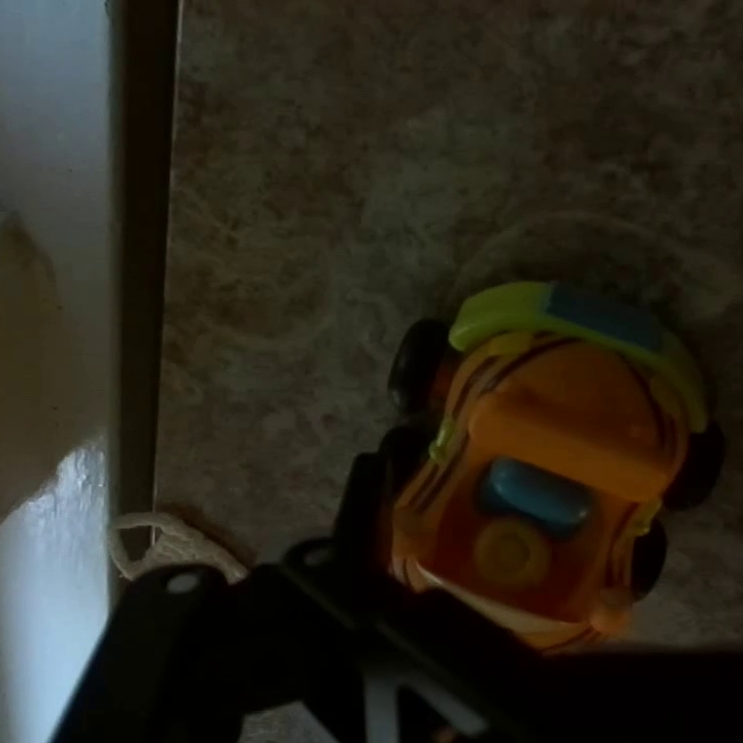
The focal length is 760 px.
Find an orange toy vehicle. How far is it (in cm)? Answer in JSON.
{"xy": [559, 440], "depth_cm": 17.6}
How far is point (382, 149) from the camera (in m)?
0.21
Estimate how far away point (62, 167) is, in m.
0.29
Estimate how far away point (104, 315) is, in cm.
32.7
